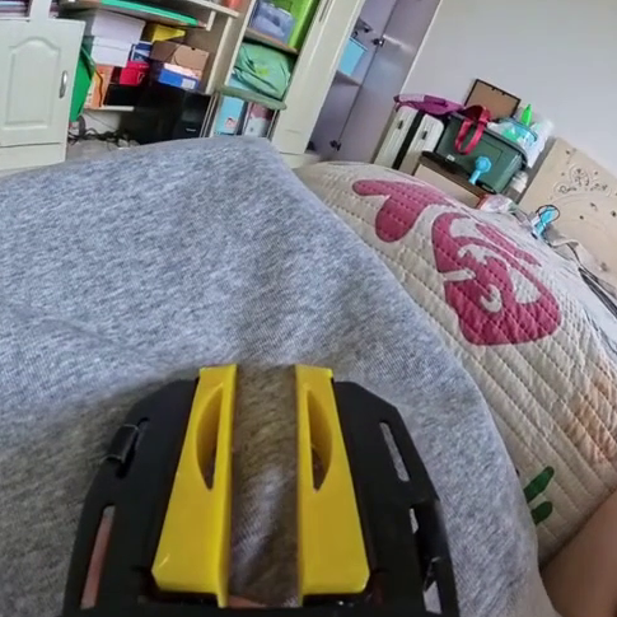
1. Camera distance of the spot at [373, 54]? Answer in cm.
Roughly 352.9 cm from the viewpoint.
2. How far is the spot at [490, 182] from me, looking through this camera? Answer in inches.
116.6 in.
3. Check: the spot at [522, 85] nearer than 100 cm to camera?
no
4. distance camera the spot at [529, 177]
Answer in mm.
Somewhere near 3019 mm.
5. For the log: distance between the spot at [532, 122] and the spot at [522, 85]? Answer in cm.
Best guess: 43.9 cm.
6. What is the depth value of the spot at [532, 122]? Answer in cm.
About 281.7 cm.
